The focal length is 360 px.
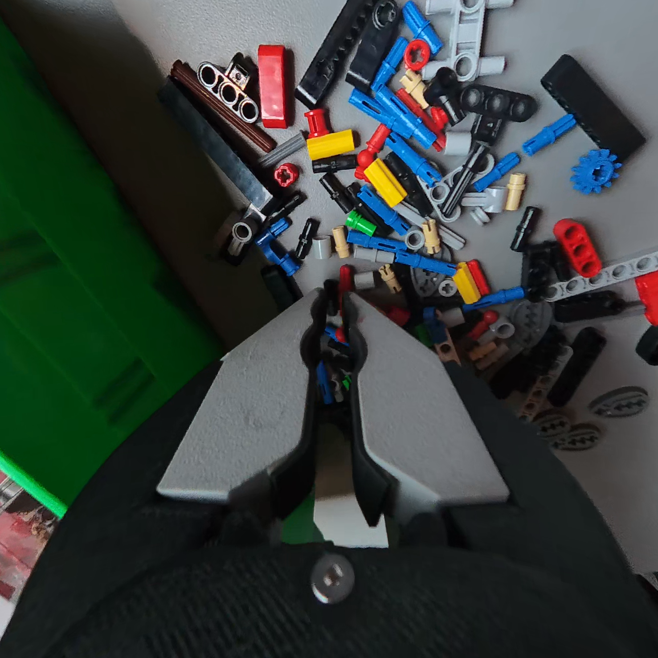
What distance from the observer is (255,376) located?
0.091 metres

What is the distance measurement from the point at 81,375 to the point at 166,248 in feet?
0.247

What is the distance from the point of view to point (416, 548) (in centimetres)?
5.3

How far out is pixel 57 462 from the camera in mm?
85

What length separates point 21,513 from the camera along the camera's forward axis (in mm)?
147

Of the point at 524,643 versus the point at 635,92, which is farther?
the point at 635,92

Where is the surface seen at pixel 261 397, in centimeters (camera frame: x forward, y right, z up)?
(8.4, -1.6, -1.6)

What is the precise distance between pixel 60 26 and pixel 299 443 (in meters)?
0.161

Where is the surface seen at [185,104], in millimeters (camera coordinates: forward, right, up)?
(123, -49, 77)

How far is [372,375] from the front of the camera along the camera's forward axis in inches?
3.55

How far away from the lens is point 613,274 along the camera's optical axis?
13.8 cm

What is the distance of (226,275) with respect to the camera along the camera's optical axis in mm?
162

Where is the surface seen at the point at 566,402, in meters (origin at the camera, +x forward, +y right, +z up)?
(0.161, 0.108, -0.033)

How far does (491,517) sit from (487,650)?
0.068 feet

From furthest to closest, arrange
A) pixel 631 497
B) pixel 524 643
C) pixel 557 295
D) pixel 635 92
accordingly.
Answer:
pixel 631 497 → pixel 557 295 → pixel 635 92 → pixel 524 643

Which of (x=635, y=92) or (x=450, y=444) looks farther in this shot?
(x=635, y=92)

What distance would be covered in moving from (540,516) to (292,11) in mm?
150

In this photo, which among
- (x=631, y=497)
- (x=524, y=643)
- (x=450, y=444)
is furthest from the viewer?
(x=631, y=497)

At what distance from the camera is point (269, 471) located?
2.68 inches

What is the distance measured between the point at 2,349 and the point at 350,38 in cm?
12.6

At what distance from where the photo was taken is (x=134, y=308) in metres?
0.131

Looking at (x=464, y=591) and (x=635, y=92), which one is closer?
(x=464, y=591)
